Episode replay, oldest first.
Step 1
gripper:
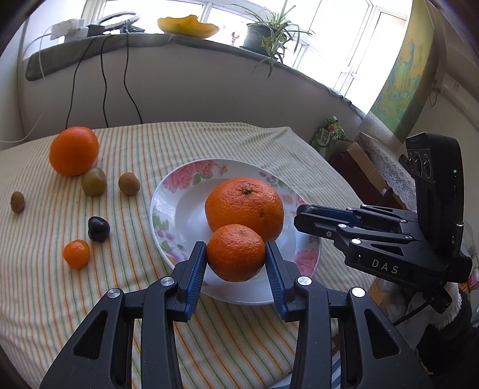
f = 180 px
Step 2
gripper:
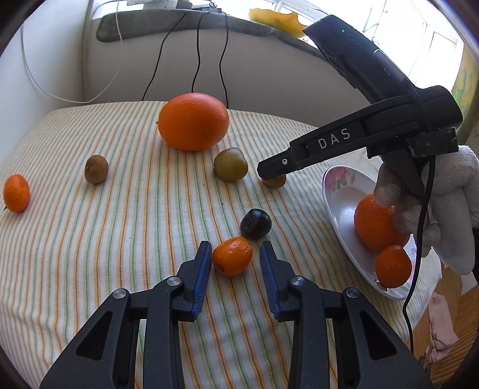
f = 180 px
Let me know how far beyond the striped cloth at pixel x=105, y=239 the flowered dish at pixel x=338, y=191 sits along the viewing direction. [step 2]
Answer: 8.3 cm
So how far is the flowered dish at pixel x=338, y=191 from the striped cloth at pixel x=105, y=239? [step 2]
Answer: 23.1 cm
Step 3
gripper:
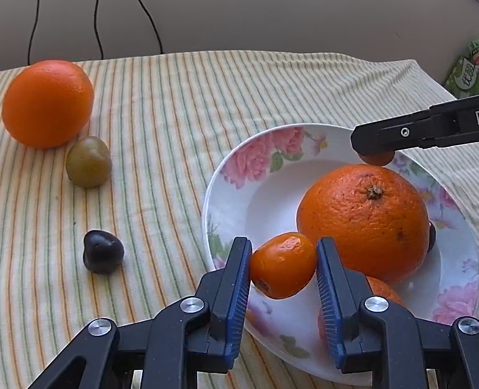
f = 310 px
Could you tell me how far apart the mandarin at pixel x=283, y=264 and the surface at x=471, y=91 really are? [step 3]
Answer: 83.0 cm
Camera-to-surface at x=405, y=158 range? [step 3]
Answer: 21.0 cm
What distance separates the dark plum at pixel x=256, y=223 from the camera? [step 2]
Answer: 13.1 cm
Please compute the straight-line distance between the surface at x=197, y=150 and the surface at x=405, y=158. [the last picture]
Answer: 15.9 cm
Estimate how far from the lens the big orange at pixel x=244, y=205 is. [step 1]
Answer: 14.4 cm
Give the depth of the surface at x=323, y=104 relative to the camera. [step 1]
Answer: 66.7 cm
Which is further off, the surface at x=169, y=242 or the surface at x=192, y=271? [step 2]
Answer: the surface at x=169, y=242
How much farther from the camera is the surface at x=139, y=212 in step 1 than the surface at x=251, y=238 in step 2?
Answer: 4.1 cm
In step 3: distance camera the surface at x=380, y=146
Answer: 15.7 cm
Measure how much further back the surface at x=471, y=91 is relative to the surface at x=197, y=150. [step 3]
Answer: 38.0 cm
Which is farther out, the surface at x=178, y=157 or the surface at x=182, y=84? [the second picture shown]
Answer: the surface at x=182, y=84
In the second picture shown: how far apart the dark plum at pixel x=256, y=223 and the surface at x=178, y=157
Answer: 11.0 cm
